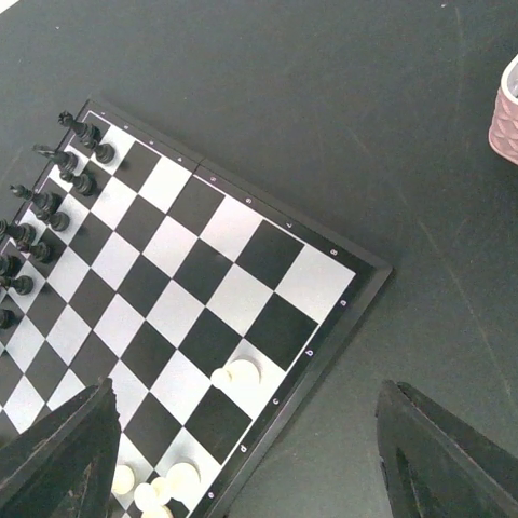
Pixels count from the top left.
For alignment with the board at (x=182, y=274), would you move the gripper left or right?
left

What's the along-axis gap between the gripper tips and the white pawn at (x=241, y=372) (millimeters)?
approx. 111 mm

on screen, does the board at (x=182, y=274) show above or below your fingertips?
above

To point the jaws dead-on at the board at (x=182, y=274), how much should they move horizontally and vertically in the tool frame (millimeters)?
left: 39 mm; down: 54 mm

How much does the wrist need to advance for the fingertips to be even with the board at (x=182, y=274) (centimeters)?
approx. 16.6 cm

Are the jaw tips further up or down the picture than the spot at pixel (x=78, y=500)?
up

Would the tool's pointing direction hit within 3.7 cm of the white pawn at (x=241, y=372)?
no

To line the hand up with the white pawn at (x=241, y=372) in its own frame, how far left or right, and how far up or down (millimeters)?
left: 2 mm; down: 86 mm

